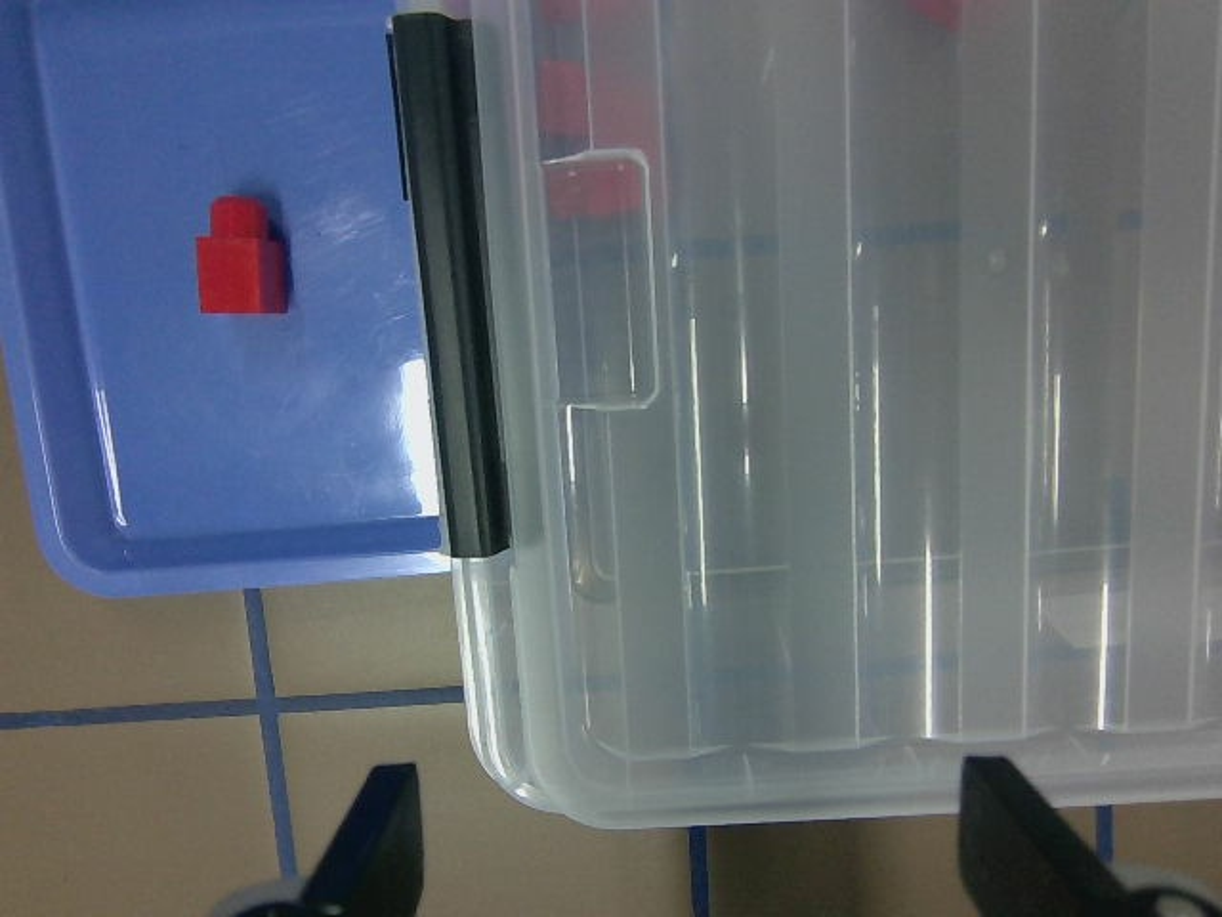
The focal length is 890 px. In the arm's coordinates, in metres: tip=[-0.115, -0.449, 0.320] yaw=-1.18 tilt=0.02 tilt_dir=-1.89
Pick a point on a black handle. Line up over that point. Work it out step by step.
Black handle: pixel (430, 46)
Spot straight below the gripper: (633, 494)
Error right in the image ≈ -0.065 m
Error up in the image ≈ 0.172 m
Image right, in the arm's axes = (cos(yaw), sin(yaw)) = (cos(-1.18), sin(-1.18)) = (0.381, -0.925)
Image up, in the arm's axes = (-sin(yaw), cos(yaw)) = (0.925, 0.381)
Move = error right × image right + error up × image up = -0.065 × (0.381, -0.925) + 0.172 × (0.925, 0.381) = (0.134, 0.126) m
Goal = tip + move = (-0.115, -0.449) + (0.134, 0.126) = (0.019, -0.323) m
Distance to move = √(0.134² + 0.126²) = 0.184 m
Lined up before the move (within 0.02 m)? 0.184 ≥ 0.02, so no
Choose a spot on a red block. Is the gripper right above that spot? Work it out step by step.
Red block: pixel (239, 258)
Spot straight below the gripper: (633, 494)
Error right in the image ≈ -0.188 m
Error up in the image ≈ 0.124 m
Image right, in the arm's axes = (cos(yaw), sin(yaw)) = (cos(-1.18), sin(-1.18)) = (0.381, -0.925)
Image up, in the arm's axes = (-sin(yaw), cos(yaw)) = (0.925, 0.381)
Move = error right × image right + error up × image up = -0.188 × (0.381, -0.925) + 0.124 × (0.925, 0.381) = (0.043, 0.221) m
Goal = tip + move = (-0.115, -0.449) + (0.043, 0.221) = (-0.072, -0.228) m
Distance to move = √(0.043² + 0.221²) = 0.225 m
Lined up (within 0.02 m)? 0.225 ≥ 0.02, so no
